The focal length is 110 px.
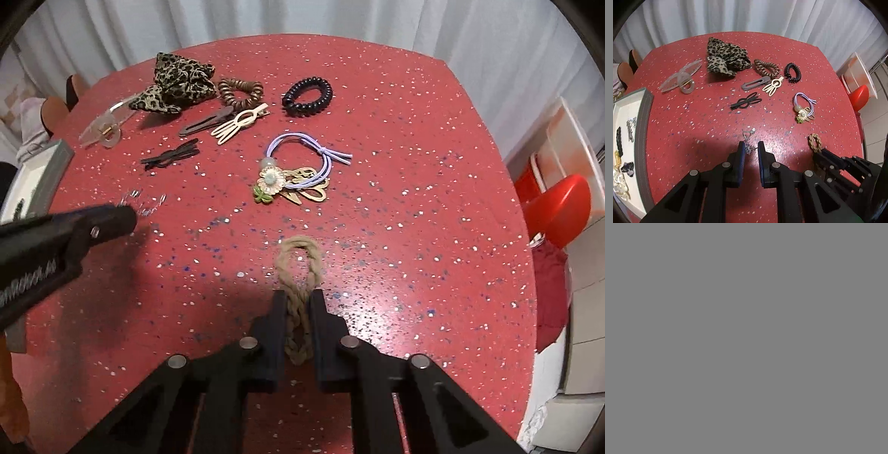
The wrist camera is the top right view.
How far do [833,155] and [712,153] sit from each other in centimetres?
19.2

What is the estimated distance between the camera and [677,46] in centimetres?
23.4

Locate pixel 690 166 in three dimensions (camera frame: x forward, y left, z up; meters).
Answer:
(0.129, 0.092, -0.073)

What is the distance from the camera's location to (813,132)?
0.17 meters

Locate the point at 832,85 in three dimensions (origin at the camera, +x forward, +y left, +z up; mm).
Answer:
(244, -249, 98)

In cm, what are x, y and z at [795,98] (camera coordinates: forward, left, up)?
(18.6, -8.3, 3.6)

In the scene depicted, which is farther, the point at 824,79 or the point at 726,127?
the point at 824,79

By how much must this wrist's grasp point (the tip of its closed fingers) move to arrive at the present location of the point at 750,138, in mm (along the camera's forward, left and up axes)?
(27, 2, 3)

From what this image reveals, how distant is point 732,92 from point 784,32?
503 mm

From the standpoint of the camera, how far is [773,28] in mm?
406

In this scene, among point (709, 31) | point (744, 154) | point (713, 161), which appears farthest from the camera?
point (709, 31)

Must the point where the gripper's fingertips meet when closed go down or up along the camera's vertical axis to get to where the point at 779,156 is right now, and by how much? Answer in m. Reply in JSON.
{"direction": "down", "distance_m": 0.025}

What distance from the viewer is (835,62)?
0.58m

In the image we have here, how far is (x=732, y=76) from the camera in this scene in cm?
19.7

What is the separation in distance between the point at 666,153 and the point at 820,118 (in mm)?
297

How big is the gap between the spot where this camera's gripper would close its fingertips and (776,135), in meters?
0.05

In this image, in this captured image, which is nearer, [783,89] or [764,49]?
[783,89]

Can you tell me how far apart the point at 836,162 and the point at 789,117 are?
0.12 metres

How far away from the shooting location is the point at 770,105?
7.20 inches

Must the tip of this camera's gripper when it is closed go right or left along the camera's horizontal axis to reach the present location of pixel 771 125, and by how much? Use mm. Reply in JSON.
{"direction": "right", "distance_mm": 33}

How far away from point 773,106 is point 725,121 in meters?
0.09

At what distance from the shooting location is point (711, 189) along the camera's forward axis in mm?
51

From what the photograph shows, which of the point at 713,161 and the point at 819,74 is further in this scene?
the point at 819,74

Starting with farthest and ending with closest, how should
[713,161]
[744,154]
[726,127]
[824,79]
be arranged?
[824,79], [726,127], [713,161], [744,154]

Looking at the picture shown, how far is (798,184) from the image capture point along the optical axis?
62mm

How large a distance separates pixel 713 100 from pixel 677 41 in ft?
1.14

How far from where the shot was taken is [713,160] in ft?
0.45
